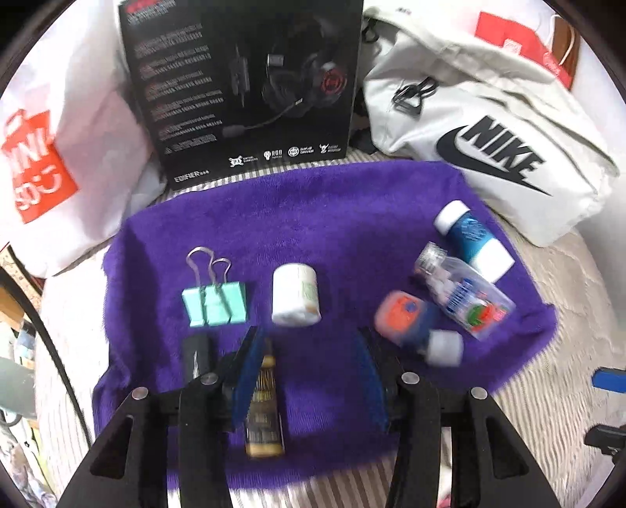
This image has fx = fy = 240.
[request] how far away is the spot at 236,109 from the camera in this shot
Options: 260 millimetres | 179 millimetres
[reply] 179 millimetres
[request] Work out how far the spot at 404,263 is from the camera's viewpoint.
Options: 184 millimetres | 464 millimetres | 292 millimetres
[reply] 184 millimetres
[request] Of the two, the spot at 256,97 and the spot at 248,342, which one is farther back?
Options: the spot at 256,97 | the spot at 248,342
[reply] the spot at 256,97
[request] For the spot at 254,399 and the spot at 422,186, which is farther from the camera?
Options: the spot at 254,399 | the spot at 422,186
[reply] the spot at 422,186
